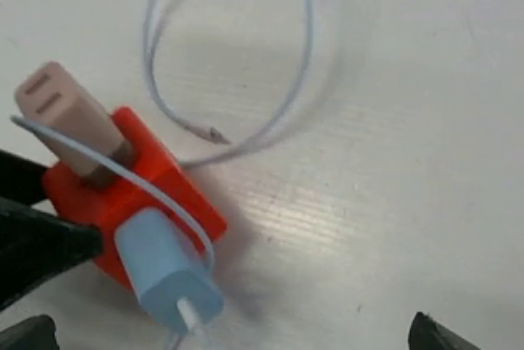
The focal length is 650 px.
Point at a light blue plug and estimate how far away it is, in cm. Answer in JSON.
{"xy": [166, 271], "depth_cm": 26.8}
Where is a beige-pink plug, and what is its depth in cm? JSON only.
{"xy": [52, 100], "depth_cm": 27.3}
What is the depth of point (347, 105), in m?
0.35
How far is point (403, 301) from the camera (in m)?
0.32
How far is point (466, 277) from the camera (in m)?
0.31
